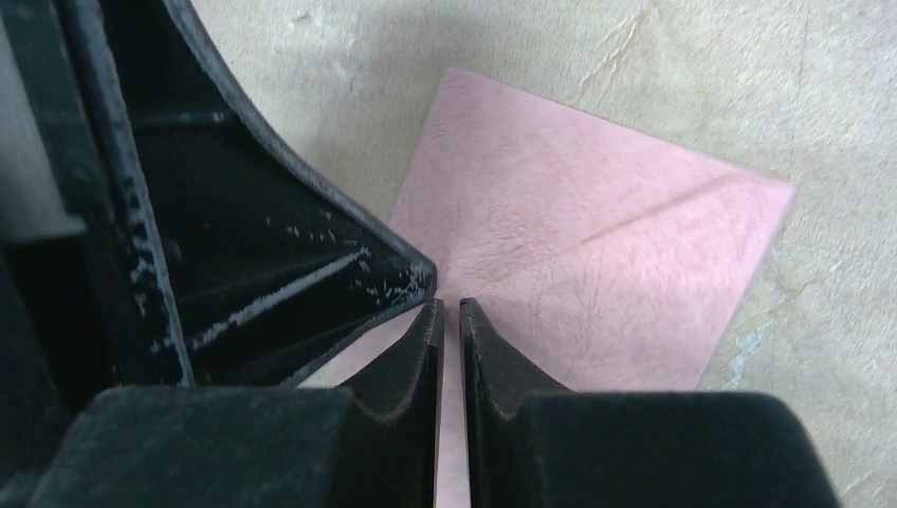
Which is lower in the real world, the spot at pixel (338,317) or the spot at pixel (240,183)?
the spot at pixel (338,317)
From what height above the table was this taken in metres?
approximately 0.15 metres
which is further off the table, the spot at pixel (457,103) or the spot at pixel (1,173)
the spot at pixel (1,173)
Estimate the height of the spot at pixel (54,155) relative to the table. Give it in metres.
approximately 0.10 metres
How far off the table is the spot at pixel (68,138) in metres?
approximately 0.10 metres
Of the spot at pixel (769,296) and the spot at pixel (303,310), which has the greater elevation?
the spot at pixel (303,310)
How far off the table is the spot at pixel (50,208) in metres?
approximately 0.10 metres
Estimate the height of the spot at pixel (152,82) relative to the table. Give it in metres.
approximately 0.09 metres
